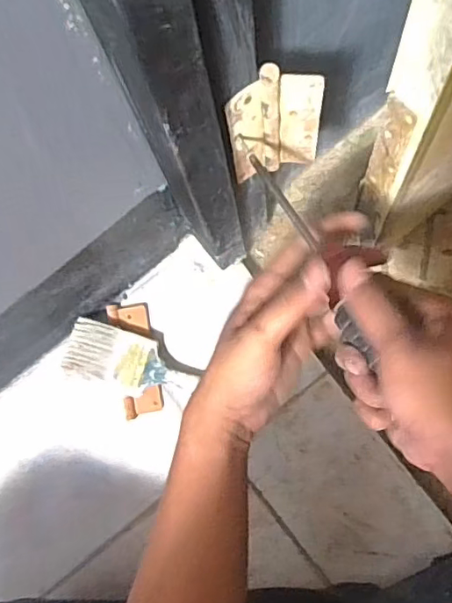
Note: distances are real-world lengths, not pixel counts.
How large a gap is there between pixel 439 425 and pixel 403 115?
206 millimetres

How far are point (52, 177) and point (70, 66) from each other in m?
0.085

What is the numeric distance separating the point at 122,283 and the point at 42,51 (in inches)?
12.35

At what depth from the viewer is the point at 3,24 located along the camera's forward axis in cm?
27.5

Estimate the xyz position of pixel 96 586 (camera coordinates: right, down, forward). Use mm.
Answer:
(-134, 295, 539)

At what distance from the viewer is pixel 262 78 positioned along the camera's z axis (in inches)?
14.50

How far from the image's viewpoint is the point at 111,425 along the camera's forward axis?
0.578 m

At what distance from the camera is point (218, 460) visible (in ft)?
1.241

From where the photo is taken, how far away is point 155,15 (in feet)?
0.823

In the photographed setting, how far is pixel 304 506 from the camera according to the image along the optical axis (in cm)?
54.8

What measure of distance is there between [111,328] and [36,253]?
0.149 meters

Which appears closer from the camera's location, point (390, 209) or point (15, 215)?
point (15, 215)

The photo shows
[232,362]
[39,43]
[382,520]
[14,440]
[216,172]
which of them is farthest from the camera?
[14,440]

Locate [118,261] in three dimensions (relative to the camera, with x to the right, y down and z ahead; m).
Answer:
(-0.104, -0.036, 0.553)

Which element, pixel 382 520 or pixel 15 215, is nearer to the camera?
pixel 15 215

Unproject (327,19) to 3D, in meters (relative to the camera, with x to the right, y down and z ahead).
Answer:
(0.077, -0.206, 0.432)

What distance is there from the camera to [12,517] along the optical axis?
0.580 meters

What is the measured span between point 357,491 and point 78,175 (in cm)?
39.7

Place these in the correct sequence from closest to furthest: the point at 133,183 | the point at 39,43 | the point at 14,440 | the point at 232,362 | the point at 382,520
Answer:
the point at 39,43 < the point at 232,362 < the point at 133,183 < the point at 382,520 < the point at 14,440

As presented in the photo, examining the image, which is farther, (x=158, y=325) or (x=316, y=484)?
(x=158, y=325)

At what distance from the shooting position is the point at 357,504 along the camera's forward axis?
0.540m

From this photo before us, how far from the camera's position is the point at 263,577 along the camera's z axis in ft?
1.747

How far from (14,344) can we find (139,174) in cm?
22.3
